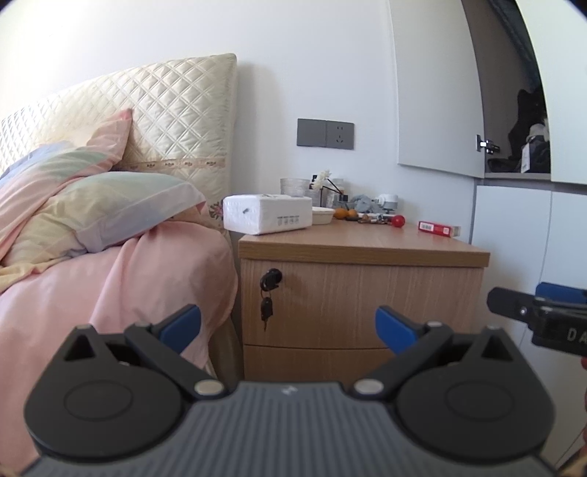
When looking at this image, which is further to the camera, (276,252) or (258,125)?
(258,125)

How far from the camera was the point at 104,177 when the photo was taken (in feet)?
1.191

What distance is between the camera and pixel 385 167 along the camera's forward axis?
2.578 feet

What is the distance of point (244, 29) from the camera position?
679 mm

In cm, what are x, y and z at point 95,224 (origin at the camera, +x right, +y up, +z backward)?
(-27.9, 2.8, -31.2)

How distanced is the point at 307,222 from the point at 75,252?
1.269ft

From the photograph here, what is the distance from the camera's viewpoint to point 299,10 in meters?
0.664

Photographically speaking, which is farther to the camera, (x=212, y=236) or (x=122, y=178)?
(x=212, y=236)

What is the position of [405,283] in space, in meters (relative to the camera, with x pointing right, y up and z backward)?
(0.171, -0.059, -0.378)

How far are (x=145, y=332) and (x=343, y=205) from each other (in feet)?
2.226

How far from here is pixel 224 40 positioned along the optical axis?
686 millimetres

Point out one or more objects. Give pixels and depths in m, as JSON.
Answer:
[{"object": "key", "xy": [267, 308], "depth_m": 0.361}, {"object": "wooden nightstand", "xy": [361, 253], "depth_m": 0.363}, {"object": "red box", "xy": [438, 228], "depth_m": 0.509}, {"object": "grey wall socket", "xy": [321, 133], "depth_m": 0.762}, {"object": "white tissue pack", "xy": [267, 214], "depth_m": 0.405}, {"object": "red ball", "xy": [398, 221], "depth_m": 0.588}]

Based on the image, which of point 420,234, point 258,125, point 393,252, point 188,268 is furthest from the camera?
point 258,125

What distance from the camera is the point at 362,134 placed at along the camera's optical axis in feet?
2.508

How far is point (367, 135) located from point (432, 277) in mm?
548

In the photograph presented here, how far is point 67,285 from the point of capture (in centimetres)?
20.3

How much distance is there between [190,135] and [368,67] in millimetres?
589

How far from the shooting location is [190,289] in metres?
0.377
